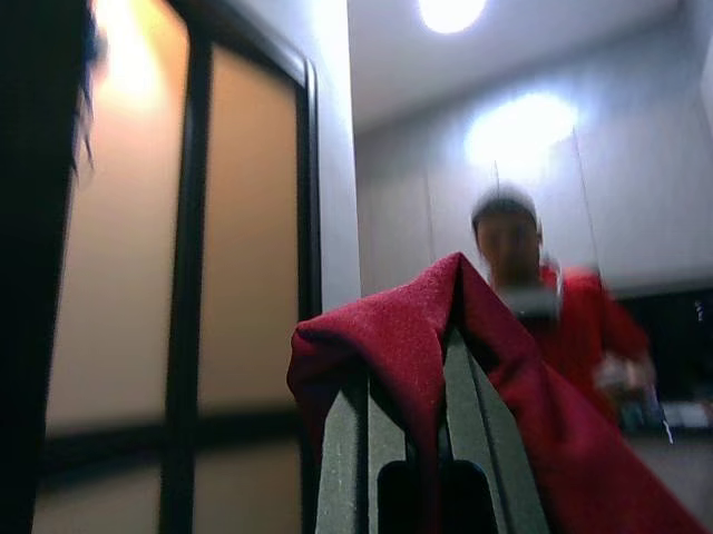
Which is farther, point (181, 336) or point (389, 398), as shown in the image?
point (181, 336)

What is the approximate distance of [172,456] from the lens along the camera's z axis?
0.898m

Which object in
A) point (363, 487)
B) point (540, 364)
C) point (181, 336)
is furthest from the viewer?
point (181, 336)

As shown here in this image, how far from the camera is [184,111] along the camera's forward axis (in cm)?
109.2

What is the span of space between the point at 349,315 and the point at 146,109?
1.087 m

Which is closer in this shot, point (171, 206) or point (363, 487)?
point (363, 487)

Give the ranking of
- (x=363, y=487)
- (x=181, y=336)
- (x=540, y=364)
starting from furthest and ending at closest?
(x=181, y=336), (x=540, y=364), (x=363, y=487)

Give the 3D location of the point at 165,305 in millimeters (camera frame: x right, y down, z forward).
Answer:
(-407, 90, 959)

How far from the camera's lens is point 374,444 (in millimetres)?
71

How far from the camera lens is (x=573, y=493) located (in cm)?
7.7

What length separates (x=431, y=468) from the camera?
0.072 metres

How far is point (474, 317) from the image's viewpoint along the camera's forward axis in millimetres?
94

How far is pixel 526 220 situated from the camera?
113.9 centimetres

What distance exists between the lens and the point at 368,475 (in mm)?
67

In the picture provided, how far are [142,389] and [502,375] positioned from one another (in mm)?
938

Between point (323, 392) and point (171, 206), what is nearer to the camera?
point (323, 392)

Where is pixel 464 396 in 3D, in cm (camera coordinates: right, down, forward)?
(2.0, 2.4, 8.3)

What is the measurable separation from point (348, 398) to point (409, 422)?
0.011 m

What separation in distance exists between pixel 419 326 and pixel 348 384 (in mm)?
16

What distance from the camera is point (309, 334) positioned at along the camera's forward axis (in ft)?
0.270

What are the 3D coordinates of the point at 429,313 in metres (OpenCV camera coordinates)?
(0.013, 0.009, 0.084)

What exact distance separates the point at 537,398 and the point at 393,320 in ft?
0.100
